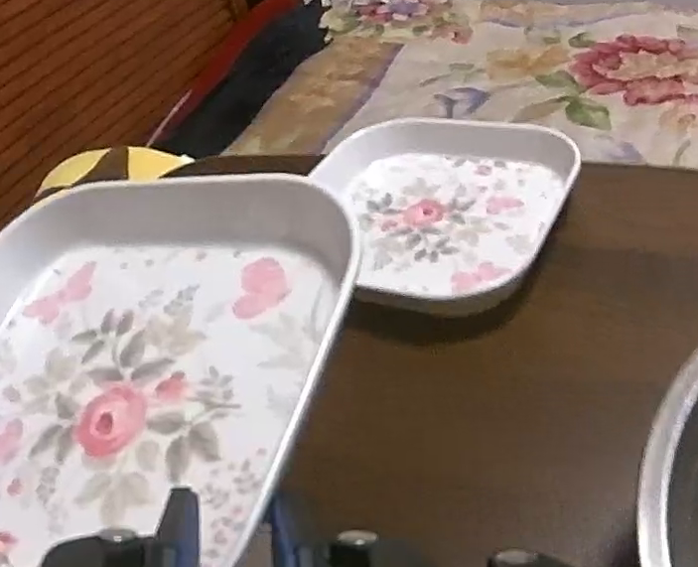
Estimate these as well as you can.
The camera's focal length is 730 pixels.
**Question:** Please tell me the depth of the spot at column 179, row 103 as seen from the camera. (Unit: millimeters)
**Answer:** Approx. 1159 millimeters

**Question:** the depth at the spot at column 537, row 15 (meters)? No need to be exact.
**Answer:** Approx. 1.32 meters

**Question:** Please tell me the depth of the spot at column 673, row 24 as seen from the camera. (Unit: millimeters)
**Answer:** Approx. 1170 millimeters

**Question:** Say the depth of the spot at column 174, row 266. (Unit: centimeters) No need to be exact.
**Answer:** Approx. 21 centimeters

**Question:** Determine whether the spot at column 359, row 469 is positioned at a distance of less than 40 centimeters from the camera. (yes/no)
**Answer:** Yes

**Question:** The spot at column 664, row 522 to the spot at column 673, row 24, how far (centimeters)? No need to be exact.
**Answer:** Approx. 125 centimeters

